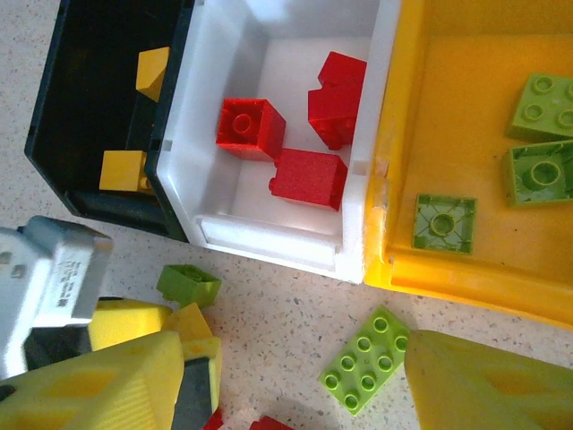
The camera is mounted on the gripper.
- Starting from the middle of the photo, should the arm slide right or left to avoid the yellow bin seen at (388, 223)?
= left
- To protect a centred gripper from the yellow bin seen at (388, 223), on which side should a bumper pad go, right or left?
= right
